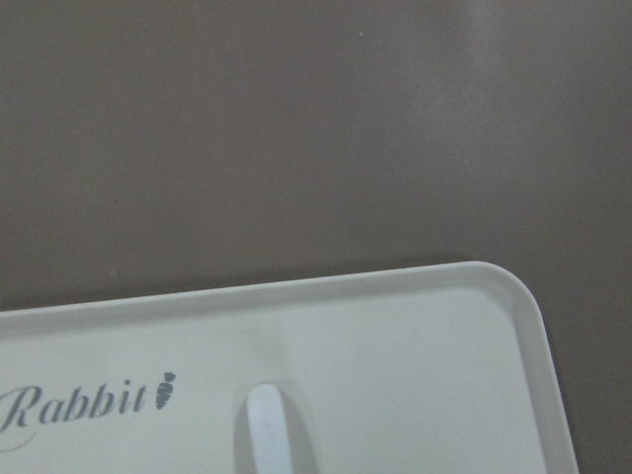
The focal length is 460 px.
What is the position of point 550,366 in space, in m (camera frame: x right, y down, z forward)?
(0.122, 0.066, 0.238)

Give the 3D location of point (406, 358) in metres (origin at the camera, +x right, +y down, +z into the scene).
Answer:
(0.047, 0.062, 0.239)

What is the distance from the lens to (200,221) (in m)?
0.246

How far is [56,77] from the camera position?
0.840 ft

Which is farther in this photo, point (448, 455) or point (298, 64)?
point (298, 64)

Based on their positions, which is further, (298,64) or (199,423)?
(298,64)

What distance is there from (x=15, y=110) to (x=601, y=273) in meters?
0.342

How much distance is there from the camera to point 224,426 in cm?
22.0

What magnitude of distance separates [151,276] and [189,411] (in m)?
0.069

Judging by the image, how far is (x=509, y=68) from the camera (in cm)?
29.3

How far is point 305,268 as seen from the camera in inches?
9.68

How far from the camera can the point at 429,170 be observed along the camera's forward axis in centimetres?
26.9

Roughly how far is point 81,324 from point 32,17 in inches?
7.14

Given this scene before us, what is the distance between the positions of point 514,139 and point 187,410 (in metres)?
0.240

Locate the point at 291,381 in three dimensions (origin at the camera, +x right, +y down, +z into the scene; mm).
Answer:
(-12, 71, 229)

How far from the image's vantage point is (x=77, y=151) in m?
0.247

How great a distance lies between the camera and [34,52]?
0.258m

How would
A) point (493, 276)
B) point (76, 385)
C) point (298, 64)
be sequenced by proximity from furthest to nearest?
point (298, 64), point (493, 276), point (76, 385)

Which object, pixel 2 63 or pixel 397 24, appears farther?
pixel 397 24

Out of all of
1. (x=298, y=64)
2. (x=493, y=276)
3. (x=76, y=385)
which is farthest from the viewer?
(x=298, y=64)

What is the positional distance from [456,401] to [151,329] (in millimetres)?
159

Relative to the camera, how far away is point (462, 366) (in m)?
0.241

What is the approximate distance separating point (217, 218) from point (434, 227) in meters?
0.120
